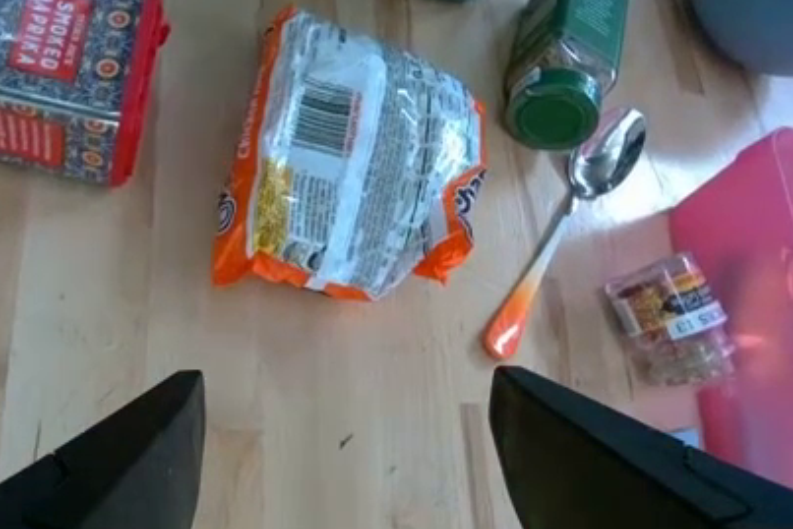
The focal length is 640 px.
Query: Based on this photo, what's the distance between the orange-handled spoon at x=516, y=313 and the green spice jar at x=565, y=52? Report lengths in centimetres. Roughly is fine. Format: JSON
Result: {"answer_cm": 13}
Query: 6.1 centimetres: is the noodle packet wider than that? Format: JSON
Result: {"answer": true}
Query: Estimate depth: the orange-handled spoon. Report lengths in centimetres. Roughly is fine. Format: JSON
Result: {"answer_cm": 30}
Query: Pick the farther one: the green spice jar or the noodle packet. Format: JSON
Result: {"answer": "green spice jar"}
